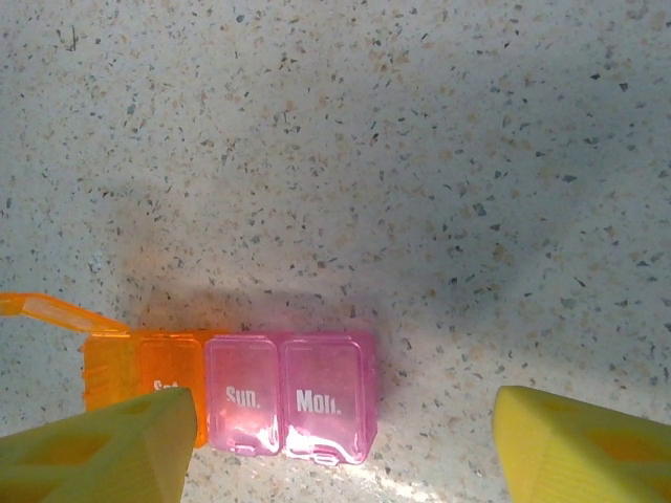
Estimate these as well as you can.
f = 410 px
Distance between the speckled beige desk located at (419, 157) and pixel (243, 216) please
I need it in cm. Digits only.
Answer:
7.1
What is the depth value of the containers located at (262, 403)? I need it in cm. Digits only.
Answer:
13.5
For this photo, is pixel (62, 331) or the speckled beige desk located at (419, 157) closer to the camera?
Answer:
speckled beige desk located at (419, 157)
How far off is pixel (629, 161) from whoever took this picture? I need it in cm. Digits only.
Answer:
12.3
